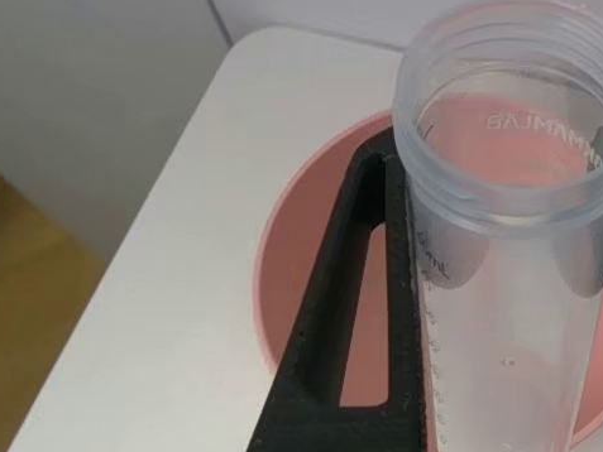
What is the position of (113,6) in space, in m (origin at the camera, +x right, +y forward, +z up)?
(-0.112, 0.517, 0.134)

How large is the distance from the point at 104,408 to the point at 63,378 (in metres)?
0.027

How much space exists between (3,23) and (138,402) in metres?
0.336

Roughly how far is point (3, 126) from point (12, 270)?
2.153 ft

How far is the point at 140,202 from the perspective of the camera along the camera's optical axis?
86.7 cm

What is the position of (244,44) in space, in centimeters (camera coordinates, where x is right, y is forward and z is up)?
(-3.0, 46.8, 10.3)

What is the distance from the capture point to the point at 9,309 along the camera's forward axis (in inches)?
54.82

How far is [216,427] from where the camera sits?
37.7 centimetres

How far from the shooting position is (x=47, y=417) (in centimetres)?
39.8

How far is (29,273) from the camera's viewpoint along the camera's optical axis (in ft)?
4.642

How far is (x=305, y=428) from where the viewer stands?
8.0 cm

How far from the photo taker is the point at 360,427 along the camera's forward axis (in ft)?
0.257

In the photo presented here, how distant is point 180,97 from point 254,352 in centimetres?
26.6

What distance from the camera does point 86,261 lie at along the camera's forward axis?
4.599ft

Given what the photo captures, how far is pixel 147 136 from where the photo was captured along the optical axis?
69.6 centimetres

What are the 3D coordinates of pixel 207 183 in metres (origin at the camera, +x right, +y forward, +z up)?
(-0.046, 0.435, 0.022)
